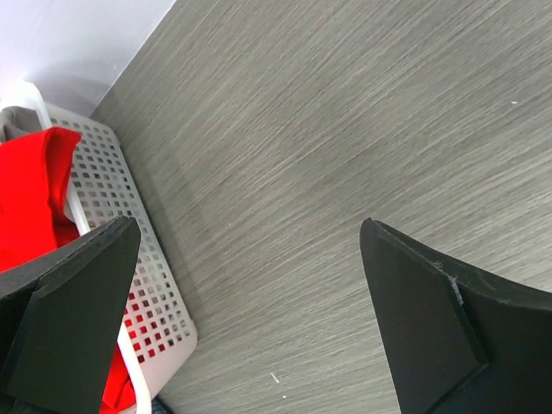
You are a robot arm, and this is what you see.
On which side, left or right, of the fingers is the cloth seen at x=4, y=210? Left.
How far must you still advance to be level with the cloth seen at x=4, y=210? About 4.0 inches.
